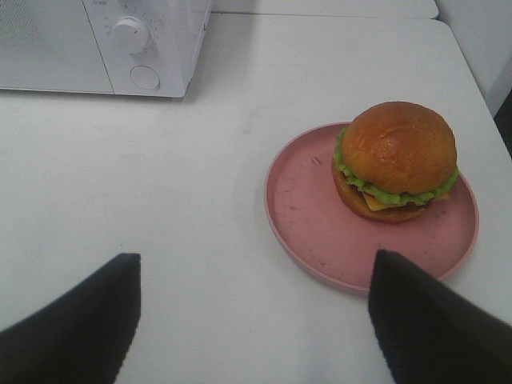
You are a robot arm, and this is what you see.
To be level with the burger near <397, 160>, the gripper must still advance 9.2 inches.
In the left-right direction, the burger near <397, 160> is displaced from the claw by 5.1 inches to the right.
